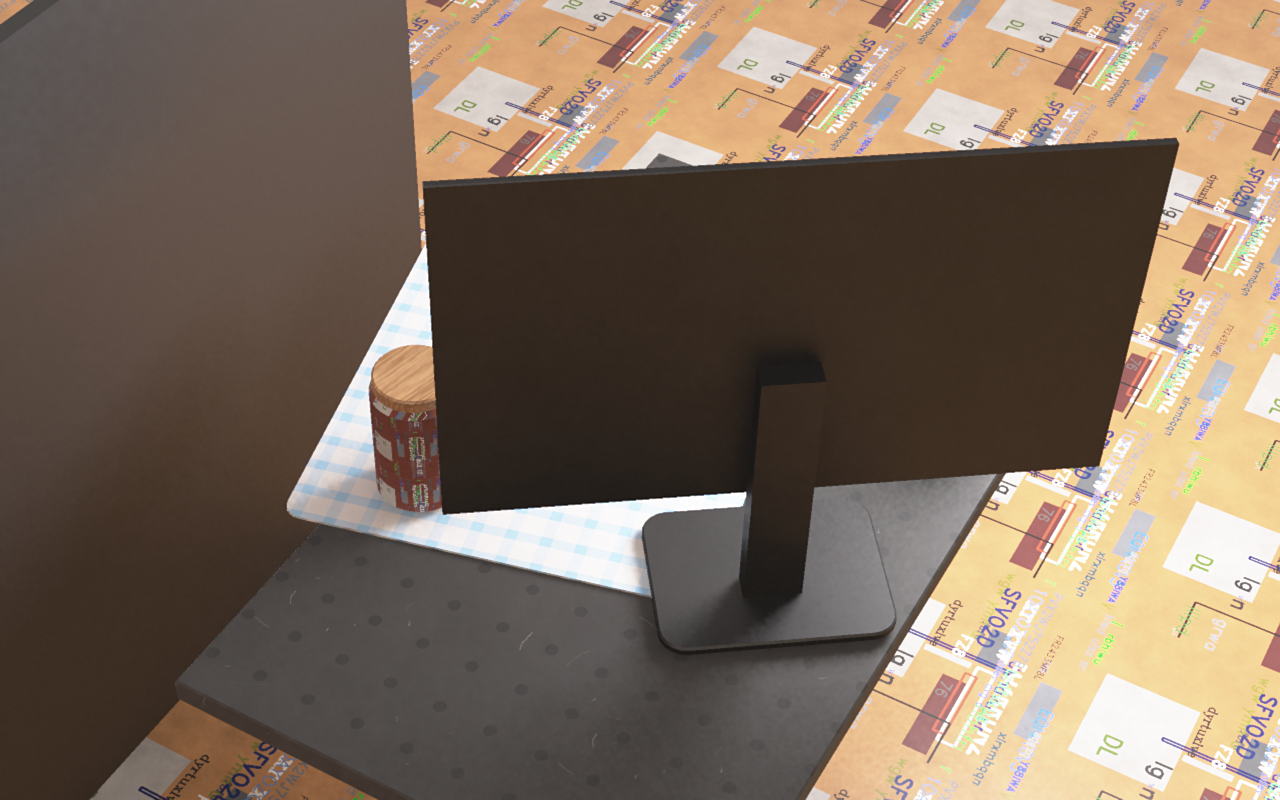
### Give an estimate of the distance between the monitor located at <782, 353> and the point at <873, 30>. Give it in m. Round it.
2.0

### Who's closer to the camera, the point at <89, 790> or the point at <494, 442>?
point at <494, 442>

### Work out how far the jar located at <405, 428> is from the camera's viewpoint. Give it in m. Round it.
2.0

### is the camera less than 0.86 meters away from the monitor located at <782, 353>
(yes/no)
no

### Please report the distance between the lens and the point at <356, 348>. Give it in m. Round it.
2.7

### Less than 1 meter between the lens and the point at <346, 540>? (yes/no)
no

